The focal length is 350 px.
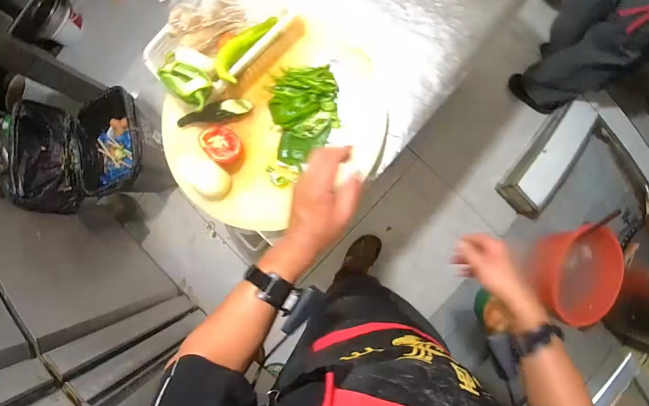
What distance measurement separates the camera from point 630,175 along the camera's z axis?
1266 millimetres

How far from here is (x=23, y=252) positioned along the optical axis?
2.401 feet

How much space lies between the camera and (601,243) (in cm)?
102.0

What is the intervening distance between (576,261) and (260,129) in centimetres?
115.5

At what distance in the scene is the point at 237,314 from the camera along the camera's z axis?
396mm

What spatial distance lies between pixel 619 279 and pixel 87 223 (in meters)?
2.163

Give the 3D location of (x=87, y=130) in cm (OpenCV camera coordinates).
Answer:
(-95.8, -28.6, 117.2)

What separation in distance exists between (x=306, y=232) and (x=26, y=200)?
0.997 metres

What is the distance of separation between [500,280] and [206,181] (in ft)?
1.632

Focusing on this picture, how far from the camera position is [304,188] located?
43.4cm

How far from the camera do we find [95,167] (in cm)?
115.8

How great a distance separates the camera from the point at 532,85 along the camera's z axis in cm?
129.7

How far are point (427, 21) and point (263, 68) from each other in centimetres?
34.2

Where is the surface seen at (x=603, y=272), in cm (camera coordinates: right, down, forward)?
(112.4, 28.9, 107.1)

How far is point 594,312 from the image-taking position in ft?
3.758

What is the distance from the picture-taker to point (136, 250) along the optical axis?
1249 mm

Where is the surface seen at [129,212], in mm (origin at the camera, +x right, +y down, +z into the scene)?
(-884, 49, 1425)

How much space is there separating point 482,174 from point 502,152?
5.95 inches
